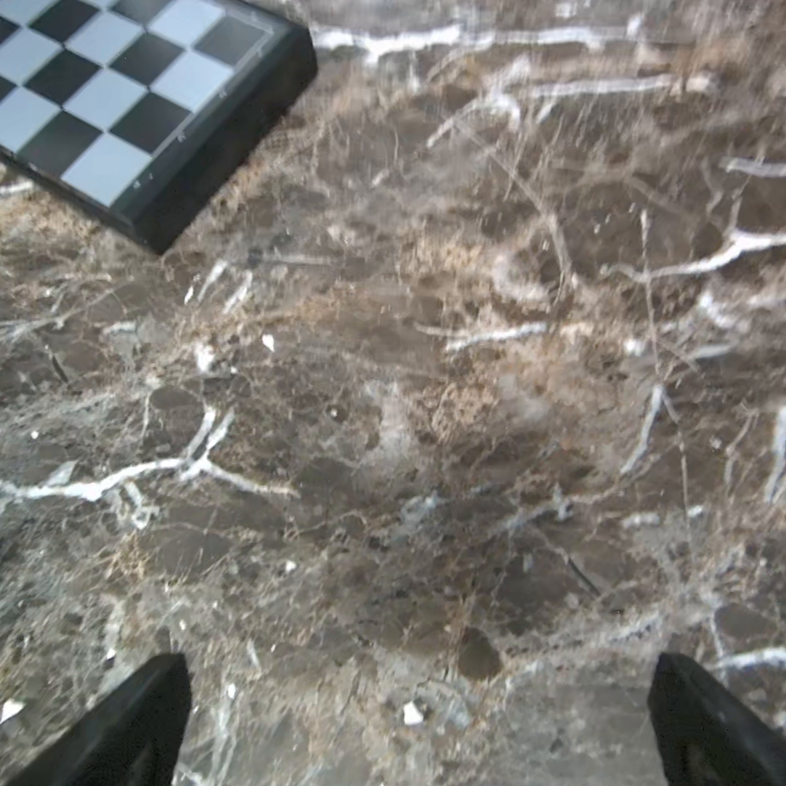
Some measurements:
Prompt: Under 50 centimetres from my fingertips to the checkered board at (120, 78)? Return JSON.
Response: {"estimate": true}

